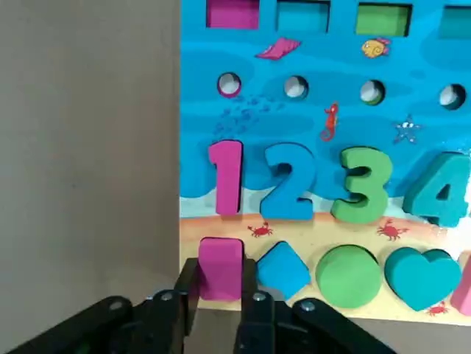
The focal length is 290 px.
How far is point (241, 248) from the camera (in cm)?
14.8
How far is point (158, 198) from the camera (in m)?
0.157
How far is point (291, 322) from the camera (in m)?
0.101
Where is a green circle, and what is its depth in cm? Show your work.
Pixel: (347, 271)
Edges: (337, 247), (360, 305)
Size in the image = sqrt((360 - 337)^2 + (305 - 247)^2) = 62 px
Physical size: about 3.5 cm
Depth = focal length * physical size / size in the image = 290 * 3.5 / 62 = 16.4 cm
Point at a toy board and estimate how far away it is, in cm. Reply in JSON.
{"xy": [326, 110], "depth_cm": 13.8}
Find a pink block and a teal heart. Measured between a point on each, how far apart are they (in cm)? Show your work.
Pink block: at (221, 254), depth: about 14.7 cm
Teal heart: at (422, 279), depth: about 14.8 cm
Difference across the image: about 10.6 cm
Depth difference = 14.8 - 14.7 = 0.1 cm
Straight-line distance = sqrt(difference across the image^2 + depth difference^2) = sqrt(10.6^2 + 0.1^2) = 10.6 cm
